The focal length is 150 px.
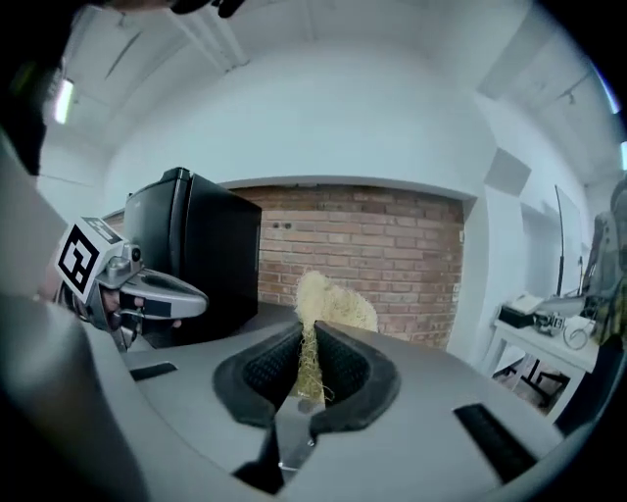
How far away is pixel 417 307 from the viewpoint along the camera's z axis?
0.70 metres

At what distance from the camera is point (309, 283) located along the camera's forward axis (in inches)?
4.70

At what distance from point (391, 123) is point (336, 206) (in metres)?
0.57

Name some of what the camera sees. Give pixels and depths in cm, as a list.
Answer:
- yellow scrubber [334,301]: 11.2 cm

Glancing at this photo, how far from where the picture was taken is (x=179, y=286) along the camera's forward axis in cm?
15.1

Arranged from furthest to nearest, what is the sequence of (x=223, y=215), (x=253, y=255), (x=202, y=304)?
(x=253, y=255) > (x=223, y=215) > (x=202, y=304)

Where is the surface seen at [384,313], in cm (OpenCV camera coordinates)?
(38.8, 35.4, 72.3)

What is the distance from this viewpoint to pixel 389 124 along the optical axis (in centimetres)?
60.5

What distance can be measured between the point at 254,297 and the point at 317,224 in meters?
0.48

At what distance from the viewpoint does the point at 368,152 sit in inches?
24.37

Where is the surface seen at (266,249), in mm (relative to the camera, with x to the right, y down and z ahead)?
(-266, 6, 821)

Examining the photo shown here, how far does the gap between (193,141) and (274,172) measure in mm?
813

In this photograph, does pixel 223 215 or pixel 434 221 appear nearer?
pixel 223 215

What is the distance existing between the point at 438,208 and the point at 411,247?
301mm

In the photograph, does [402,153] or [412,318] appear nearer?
[402,153]

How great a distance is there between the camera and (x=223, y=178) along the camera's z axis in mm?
714

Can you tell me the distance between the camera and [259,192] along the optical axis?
83.6cm

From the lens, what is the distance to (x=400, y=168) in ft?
1.97
